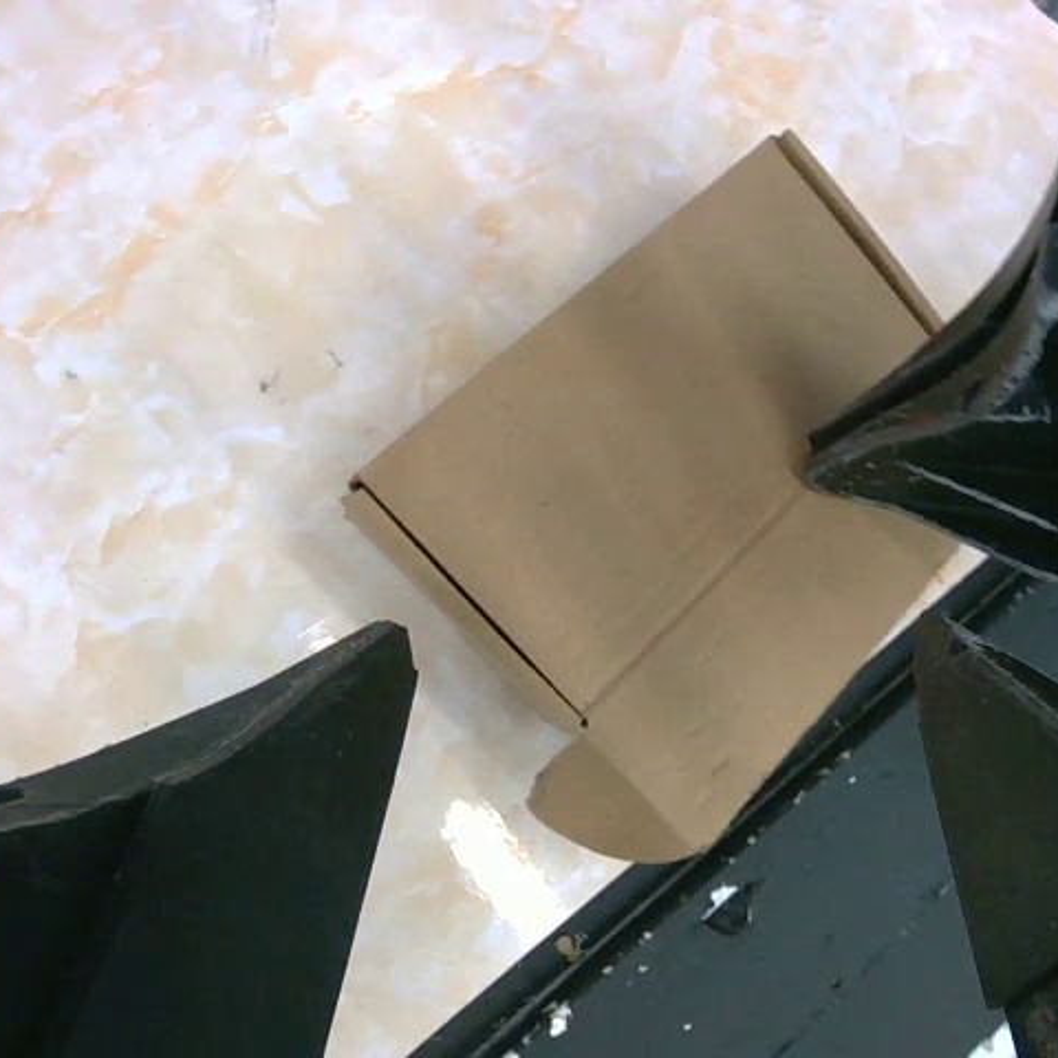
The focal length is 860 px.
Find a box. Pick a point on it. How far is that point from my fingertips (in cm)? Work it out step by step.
Where the fingertips would meet: at (658, 641), depth ~ 14.9 cm
Box: at (605, 508), depth ~ 24.6 cm
Forward = object depth - fingertip depth = 24.6 - 14.9 = 9.7 cm
Right of the fingertips ~ -1.4 cm
Down from the fingertips ~ -2.6 cm
Total distance = sqrt(forward**2 + right**2 + down**2) = sqrt(9.7**2 + (-1.4)**2 + (-2.6)**2) = 10.1 cm
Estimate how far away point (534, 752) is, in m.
0.28
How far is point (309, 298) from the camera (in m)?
0.28
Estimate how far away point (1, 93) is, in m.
0.26
